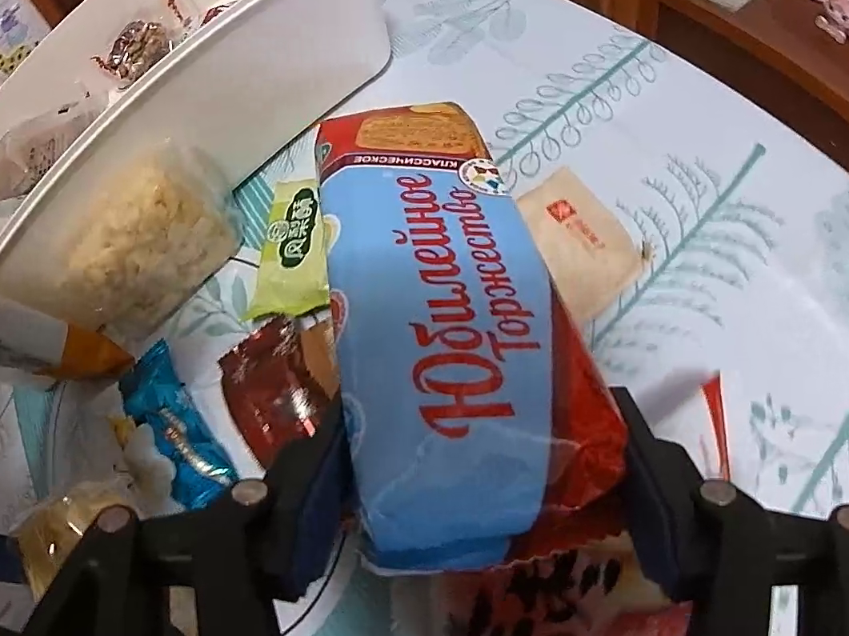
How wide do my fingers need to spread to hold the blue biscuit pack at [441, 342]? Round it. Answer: 5 cm
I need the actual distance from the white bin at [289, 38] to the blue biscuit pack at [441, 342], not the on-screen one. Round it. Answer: 17 cm
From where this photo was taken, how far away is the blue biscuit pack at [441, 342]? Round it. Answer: 10 cm
